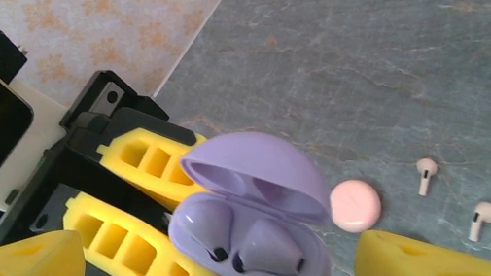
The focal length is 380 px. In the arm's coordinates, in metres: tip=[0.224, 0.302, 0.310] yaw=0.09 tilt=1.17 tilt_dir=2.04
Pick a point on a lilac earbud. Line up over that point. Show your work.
Lilac earbud: pixel (268, 249)
Where the gripper would land: (246, 254)
Gap right in the picture ≈ 0.006 m
Gap up in the picture ≈ 0.000 m
Picture right, in the arm's axes = (cos(yaw), sin(yaw)) = (cos(0.09), sin(0.09)) = (0.996, 0.090)
Picture up, in the arm's axes = (-sin(yaw), cos(yaw)) = (-0.090, 0.996)
Move = gap right × picture right + gap up × picture up = 0.006 × (0.996, 0.090) + 0.000 × (-0.090, 0.996) = (0.006, 0.001) m
Target = tip + move = (0.224, 0.302) + (0.006, 0.001) = (0.230, 0.303) m
Distance to move = √(0.006² + 0.001²) = 0.006 m
Lined up to begin with (within 0.02 m)? 0.006 < 0.02, so yes
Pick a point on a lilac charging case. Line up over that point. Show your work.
Lilac charging case: pixel (254, 171)
Where the gripper would land: (246, 254)
Gap right in the picture ≈ 0.011 m
Gap up in the picture ≈ 0.017 m
Picture right, in the arm's axes = (cos(yaw), sin(yaw)) = (cos(0.09), sin(0.09)) = (0.996, 0.090)
Picture up, in the arm's axes = (-sin(yaw), cos(yaw)) = (-0.090, 0.996)
Move = gap right × picture right + gap up × picture up = 0.011 × (0.996, 0.090) + 0.017 × (-0.090, 0.996) = (0.009, 0.018) m
Target = tip + move = (0.224, 0.302) + (0.009, 0.018) = (0.233, 0.320) m
Distance to move = √(0.009² + 0.018²) = 0.02012 m
Lined up to begin with (within 0.02 m)? 0.02012 ≥ 0.02, so no
